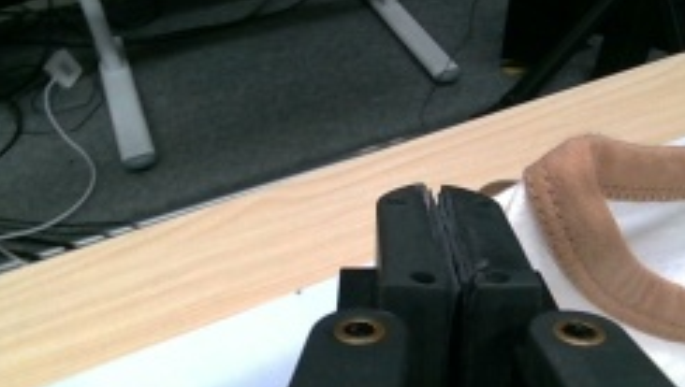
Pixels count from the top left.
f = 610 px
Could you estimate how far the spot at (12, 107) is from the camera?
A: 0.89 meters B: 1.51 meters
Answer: B
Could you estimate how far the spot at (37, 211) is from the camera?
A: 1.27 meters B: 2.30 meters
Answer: A
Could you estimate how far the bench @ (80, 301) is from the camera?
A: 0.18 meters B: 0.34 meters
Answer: B
